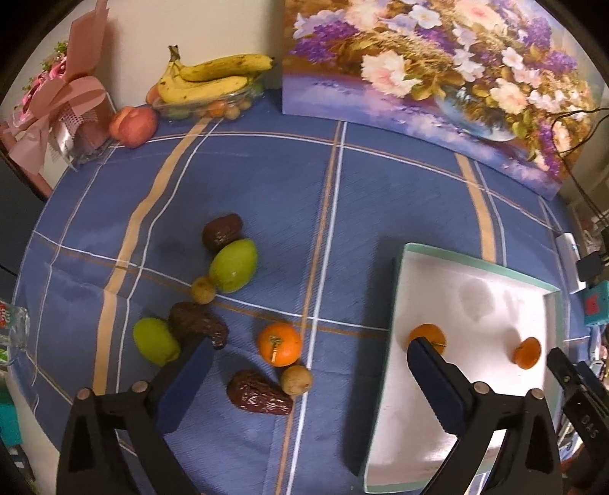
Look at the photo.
How far is the spot at 181,283 from where the picture was taken? Round it.
21 cm
Depth ordering question: the peach at 133,126 in front of the tray at 476,266 relative to the camera? Answer yes or no.
no
How far into the scene is the spot at 265,317, counting from the camera? Round it.
20 cm
In terms of depth, which comes first from the camera: the spot at 149,160 or the spot at 463,229?
the spot at 463,229
Checking: how far is the spot at 232,218 from my camera right now? Round it.
21 cm
Is the spot at 331,344 less than 8 cm away from where the picture was taken? Answer yes or no.
no
